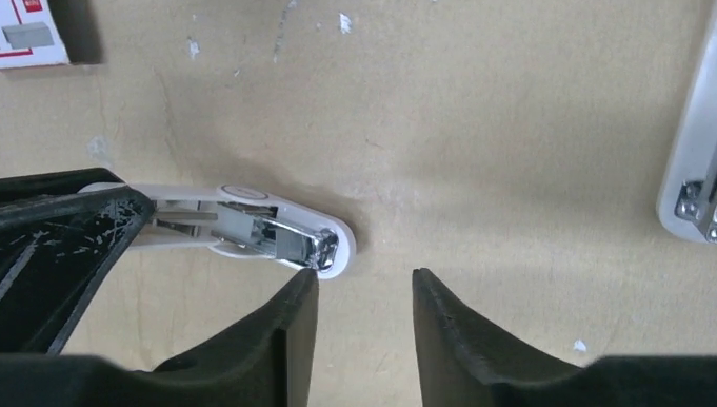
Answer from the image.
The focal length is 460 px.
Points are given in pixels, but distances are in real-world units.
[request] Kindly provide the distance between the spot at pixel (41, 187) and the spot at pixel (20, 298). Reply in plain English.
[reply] The Euclidean distance from the spot at pixel (41, 187) to the spot at pixel (20, 298) measures 4.1 centimeters.
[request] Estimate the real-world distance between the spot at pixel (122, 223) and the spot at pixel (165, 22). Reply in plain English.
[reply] The straight-line distance between the spot at pixel (122, 223) and the spot at pixel (165, 22) is 9.9 centimeters.
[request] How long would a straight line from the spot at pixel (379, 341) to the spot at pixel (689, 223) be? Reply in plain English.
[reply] The distance separating the spot at pixel (379, 341) and the spot at pixel (689, 223) is roughly 14.2 centimeters.
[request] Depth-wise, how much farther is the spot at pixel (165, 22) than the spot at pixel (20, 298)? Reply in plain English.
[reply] The distance from the camera to the spot at pixel (165, 22) minus the distance to the spot at pixel (20, 298) comes out to 7.0 centimeters.
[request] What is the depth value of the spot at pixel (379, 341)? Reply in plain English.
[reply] The estimated depth of the spot at pixel (379, 341) from the camera is 22.7 centimeters.
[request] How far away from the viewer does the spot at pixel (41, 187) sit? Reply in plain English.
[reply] The camera is separated from the spot at pixel (41, 187) by 15.7 centimeters.
